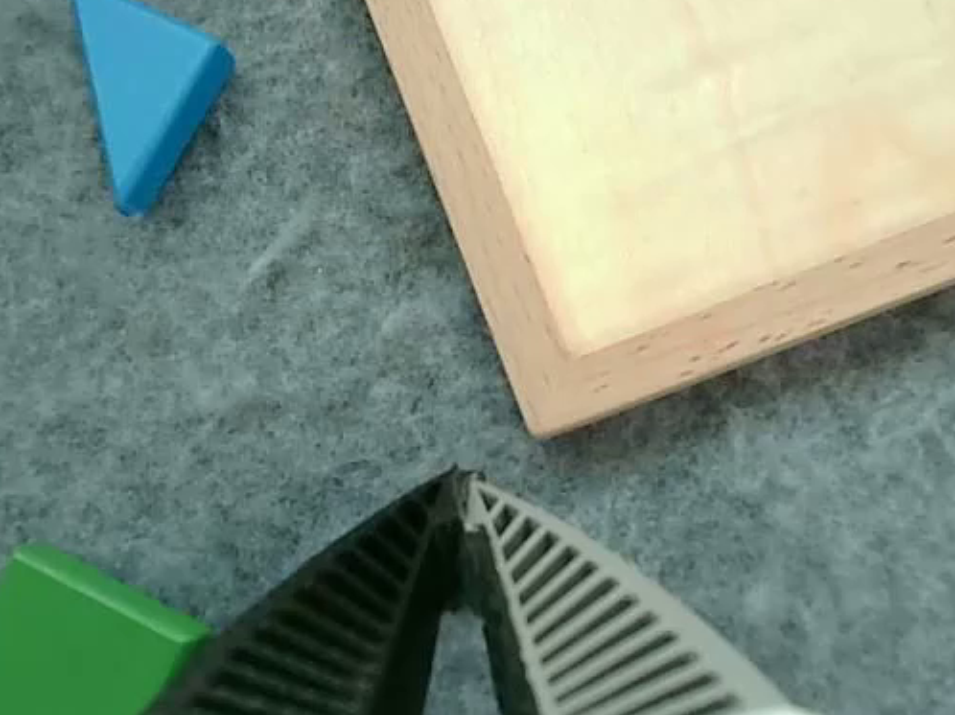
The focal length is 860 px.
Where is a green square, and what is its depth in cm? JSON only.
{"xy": [54, 664], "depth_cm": 13.2}
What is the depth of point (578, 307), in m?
0.138
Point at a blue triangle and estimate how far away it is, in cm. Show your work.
Location: (144, 83)
Edges: (93, 97), (233, 67)
Span in the image = √((233 − 93)² + (97 − 67)²) = 143 px
Real span ≈ 2.4 cm
Distance = focal length × real span ÷ span in the image = 860 × 2.4 ÷ 143 = 14.4 cm
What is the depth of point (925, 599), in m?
0.126
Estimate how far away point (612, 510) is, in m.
0.135
